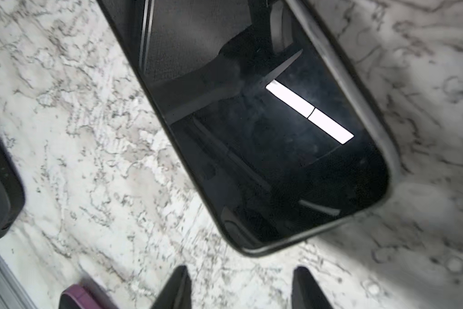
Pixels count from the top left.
How far does the hand have to reach forward to get level with the phone located at column 276, row 131? (Unit: cm) No need to be exact.
approximately 2cm
In the gripper's frame of reference, is the phone located at column 276, row 131 up or down from the jaws' axis, and how much? (Unit: cm) No need to be exact.
up by 4cm
In this wrist-cam shot, is the phone located at column 276, row 131 right of the fingers?
yes
